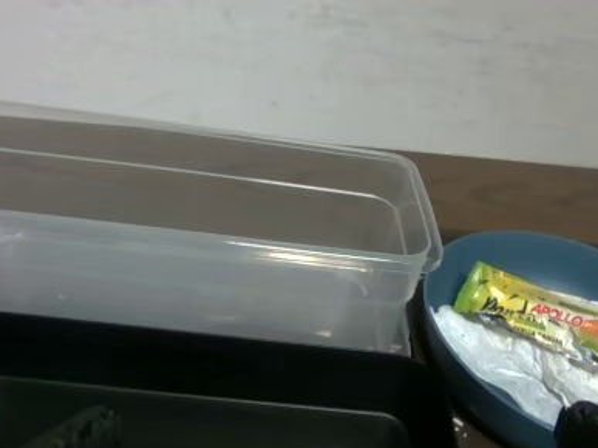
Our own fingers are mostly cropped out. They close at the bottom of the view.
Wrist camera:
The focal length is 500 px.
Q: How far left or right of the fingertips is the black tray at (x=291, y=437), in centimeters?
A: Left by 2.4 cm
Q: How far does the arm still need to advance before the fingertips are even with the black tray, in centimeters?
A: About 12.7 cm
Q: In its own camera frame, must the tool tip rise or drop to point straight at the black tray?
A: Down
